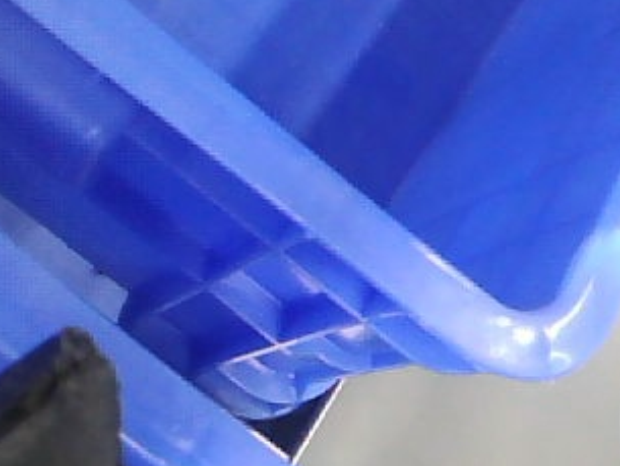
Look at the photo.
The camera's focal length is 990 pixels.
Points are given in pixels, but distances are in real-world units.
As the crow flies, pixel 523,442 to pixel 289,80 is 34.3 in.
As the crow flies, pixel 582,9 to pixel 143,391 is 10.1 in.
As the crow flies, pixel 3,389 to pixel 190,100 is 4.4 in.
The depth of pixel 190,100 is 7.8 in.
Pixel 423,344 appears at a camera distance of 9.0 in.
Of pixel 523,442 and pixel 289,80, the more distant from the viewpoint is pixel 523,442.
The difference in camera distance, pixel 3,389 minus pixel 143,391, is -3.5 in.
